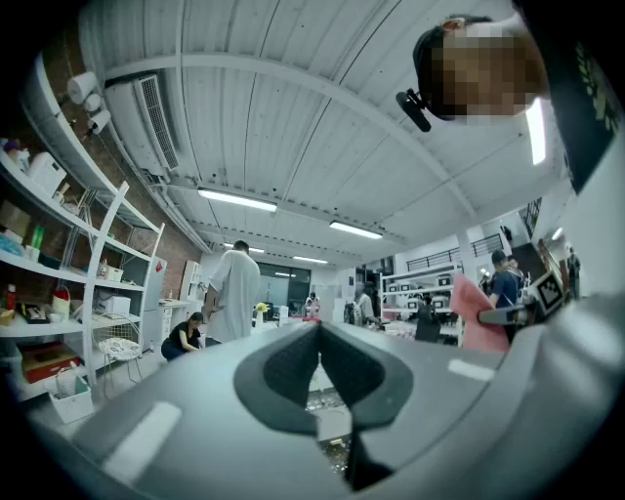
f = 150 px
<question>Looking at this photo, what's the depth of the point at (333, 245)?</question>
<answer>451.6 cm.</answer>
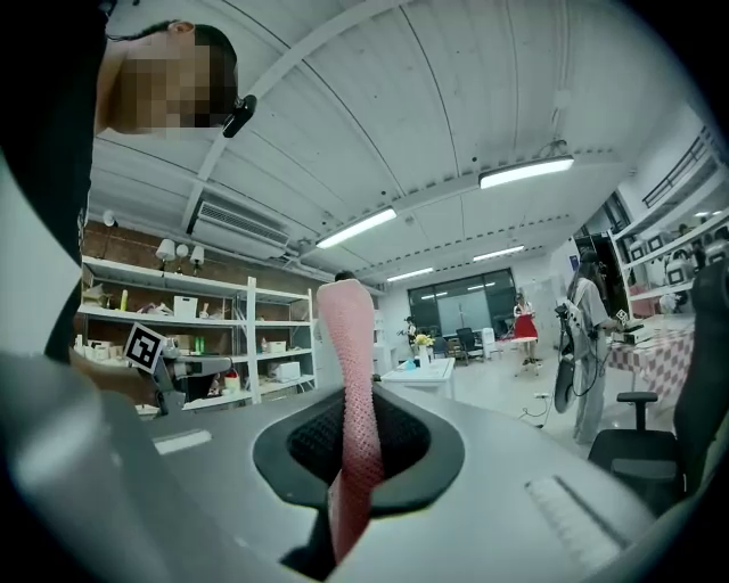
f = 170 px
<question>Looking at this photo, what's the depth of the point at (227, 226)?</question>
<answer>171.8 cm.</answer>
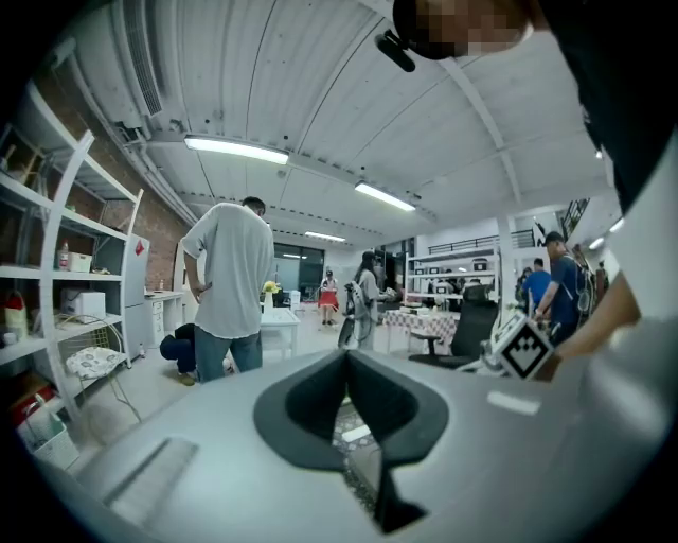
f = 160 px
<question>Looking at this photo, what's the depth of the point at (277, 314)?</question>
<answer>156.0 cm.</answer>
